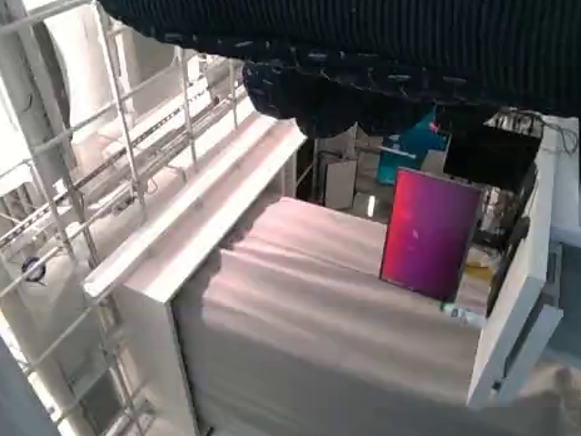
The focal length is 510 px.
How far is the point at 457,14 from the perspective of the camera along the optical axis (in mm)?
62

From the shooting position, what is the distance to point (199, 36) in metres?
0.083

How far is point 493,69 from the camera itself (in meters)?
0.064

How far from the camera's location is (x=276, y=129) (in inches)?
118.75

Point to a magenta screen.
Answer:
[428, 231]

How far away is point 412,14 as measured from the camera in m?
0.065
